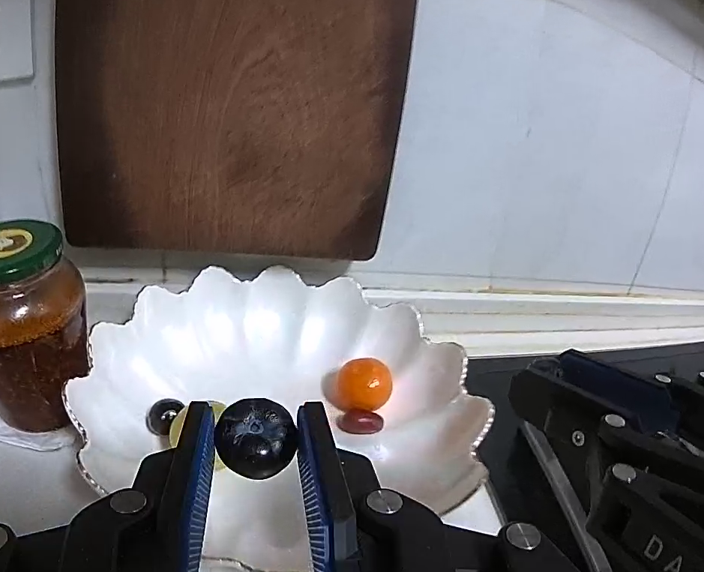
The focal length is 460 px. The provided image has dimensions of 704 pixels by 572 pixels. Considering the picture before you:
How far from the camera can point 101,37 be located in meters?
0.258

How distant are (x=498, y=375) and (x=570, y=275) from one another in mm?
175

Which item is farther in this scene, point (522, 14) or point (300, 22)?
point (522, 14)

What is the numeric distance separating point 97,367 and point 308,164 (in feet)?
0.713

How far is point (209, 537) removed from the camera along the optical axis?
0.231 m

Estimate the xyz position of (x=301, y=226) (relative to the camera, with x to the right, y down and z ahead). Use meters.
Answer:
(-0.040, -0.049, 0.371)

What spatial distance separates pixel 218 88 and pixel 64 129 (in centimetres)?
12.3

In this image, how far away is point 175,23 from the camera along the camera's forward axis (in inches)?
10.60

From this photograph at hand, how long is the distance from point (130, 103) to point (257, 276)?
194 millimetres

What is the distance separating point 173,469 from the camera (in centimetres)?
8.0

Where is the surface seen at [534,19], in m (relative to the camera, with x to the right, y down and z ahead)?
(0.181, -0.239, 0.350)

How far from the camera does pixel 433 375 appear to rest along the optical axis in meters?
0.359

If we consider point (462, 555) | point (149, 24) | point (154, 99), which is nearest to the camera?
point (462, 555)

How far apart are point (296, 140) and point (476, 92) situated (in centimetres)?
17.3

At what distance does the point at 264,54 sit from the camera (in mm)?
297

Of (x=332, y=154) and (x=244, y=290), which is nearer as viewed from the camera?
(x=332, y=154)

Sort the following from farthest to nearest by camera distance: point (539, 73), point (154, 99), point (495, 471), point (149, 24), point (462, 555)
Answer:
point (539, 73)
point (495, 471)
point (154, 99)
point (149, 24)
point (462, 555)

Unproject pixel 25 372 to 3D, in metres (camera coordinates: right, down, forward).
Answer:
(-0.208, 0.057, 0.240)

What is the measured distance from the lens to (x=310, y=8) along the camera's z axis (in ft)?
0.940

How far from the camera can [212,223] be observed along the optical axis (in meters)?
0.353

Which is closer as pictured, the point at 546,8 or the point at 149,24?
the point at 149,24

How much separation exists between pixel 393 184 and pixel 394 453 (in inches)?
8.97

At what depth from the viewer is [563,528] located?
292mm
